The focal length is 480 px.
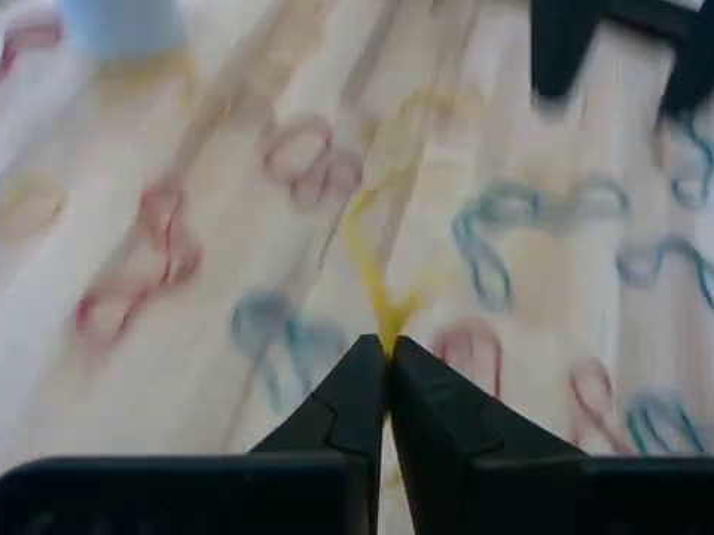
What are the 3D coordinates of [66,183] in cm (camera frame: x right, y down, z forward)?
(-20.5, -5.9, 33.1)

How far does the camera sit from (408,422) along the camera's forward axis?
0.084 meters

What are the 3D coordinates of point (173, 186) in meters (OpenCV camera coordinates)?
(-0.134, -0.059, 0.347)

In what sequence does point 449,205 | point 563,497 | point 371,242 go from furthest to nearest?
point 449,205 → point 371,242 → point 563,497

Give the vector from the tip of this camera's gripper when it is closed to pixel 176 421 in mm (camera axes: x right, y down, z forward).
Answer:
(-110, 68, 161)

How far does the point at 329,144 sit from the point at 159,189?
13.8 centimetres

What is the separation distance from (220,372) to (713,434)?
0.332 metres

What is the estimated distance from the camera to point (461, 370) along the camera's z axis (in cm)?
32.0

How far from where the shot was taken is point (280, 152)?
0.382 m

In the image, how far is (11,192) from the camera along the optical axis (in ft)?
1.049

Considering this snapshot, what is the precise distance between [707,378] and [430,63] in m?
0.355

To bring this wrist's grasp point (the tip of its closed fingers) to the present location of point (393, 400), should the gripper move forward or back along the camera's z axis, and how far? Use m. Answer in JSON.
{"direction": "back", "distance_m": 0.017}

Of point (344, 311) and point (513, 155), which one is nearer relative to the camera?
point (344, 311)

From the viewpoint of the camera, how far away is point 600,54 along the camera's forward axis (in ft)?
1.760

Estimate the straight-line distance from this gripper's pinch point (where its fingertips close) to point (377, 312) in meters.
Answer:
0.220

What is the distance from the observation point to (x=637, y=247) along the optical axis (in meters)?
0.405

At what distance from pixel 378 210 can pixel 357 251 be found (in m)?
0.043

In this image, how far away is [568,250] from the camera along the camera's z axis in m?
0.389

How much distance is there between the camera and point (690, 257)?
1.346ft

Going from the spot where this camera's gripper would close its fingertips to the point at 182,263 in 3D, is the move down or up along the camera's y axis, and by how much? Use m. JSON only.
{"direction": "up", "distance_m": 0.023}

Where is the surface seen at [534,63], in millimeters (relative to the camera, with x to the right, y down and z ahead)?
(56, -64, 153)

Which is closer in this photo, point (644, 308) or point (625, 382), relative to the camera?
point (625, 382)

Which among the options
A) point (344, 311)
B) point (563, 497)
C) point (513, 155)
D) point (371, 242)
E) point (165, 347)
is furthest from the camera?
point (513, 155)

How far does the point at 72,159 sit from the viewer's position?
34.2cm

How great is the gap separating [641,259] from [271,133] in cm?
32.0

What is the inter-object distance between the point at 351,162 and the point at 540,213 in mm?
162
